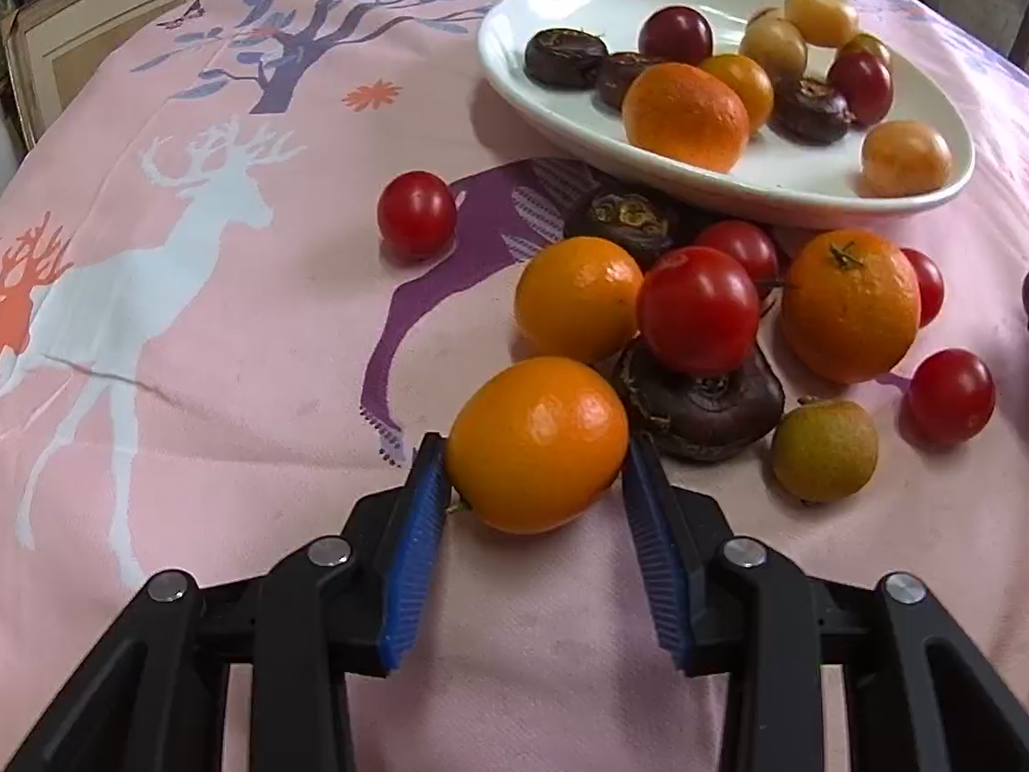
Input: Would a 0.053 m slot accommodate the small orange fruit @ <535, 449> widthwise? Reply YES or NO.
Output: YES
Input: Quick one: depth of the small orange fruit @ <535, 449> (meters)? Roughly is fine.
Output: About 0.11 m
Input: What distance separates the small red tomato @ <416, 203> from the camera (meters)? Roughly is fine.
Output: About 0.18 m
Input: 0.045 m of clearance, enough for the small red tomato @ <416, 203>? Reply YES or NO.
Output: YES
